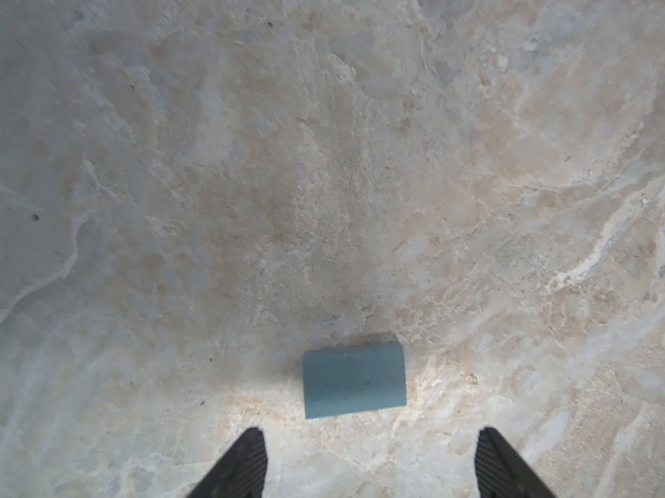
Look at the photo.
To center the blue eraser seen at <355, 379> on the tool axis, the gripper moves 1 centimetre to the left and 2 centimetres down.
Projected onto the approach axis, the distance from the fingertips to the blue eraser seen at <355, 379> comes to 4 centimetres.
